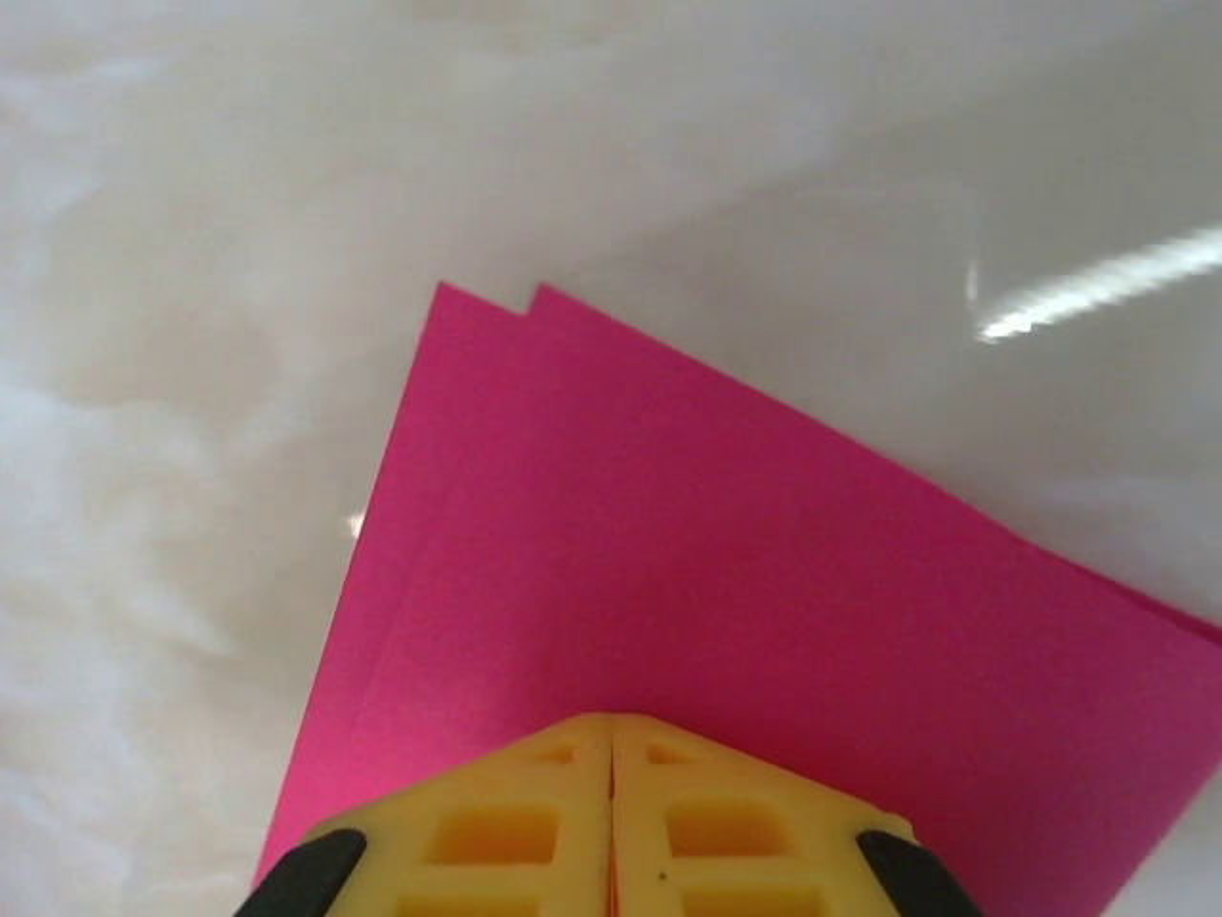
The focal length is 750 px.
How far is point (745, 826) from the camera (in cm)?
7.1
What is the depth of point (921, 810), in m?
0.09
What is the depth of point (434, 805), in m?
0.07
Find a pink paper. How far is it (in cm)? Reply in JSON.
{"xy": [659, 543], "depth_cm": 8.7}
